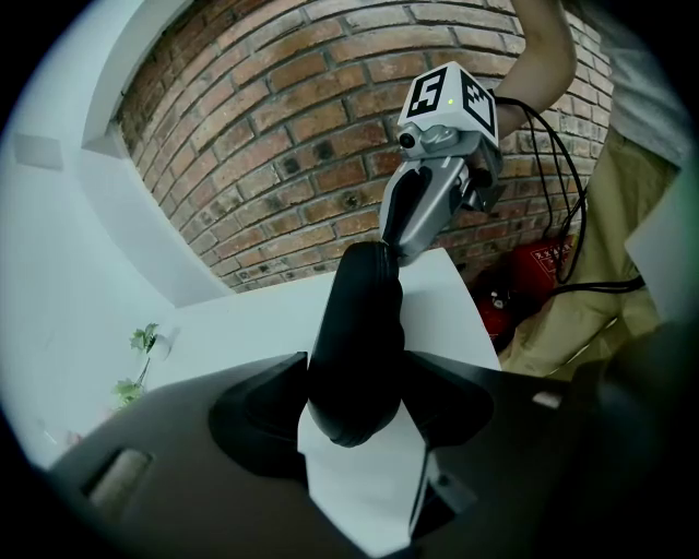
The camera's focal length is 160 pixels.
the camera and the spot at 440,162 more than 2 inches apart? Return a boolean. true
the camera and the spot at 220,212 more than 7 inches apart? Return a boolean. true
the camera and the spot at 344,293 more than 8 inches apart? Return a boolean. false
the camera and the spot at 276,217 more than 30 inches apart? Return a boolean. false
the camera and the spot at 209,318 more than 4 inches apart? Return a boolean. true
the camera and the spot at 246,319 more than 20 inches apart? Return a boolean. false
